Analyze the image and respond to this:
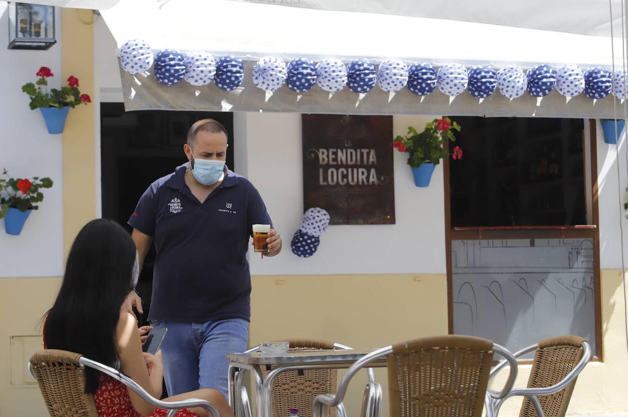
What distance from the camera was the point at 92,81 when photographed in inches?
278

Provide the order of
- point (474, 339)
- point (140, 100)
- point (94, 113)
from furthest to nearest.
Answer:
point (94, 113)
point (140, 100)
point (474, 339)

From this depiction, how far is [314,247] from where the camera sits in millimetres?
7177

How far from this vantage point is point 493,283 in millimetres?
7717

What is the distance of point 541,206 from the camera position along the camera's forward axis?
312 inches

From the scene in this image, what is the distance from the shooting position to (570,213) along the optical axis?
7962mm

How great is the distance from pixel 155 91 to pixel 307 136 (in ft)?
5.84

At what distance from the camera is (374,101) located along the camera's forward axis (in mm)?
6486

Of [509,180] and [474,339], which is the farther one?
[509,180]

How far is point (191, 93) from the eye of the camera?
6.07 m

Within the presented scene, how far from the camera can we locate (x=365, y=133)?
24.6 feet

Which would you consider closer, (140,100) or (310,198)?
(140,100)

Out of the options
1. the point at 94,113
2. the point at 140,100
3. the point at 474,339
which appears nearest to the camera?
the point at 474,339

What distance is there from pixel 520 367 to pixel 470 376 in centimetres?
459

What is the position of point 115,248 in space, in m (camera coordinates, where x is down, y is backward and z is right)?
(0.16, -3.51, -0.80)

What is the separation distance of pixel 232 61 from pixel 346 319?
8.17ft

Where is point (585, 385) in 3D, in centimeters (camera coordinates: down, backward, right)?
(157, -770, 242)

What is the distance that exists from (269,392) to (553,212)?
16.2ft

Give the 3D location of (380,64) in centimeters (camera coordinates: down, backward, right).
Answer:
(-106, -641, 49)

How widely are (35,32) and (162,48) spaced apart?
1.39 m

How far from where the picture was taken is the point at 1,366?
6.81m

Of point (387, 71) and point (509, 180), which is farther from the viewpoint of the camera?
point (509, 180)

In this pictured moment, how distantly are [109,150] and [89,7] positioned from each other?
11.7 feet
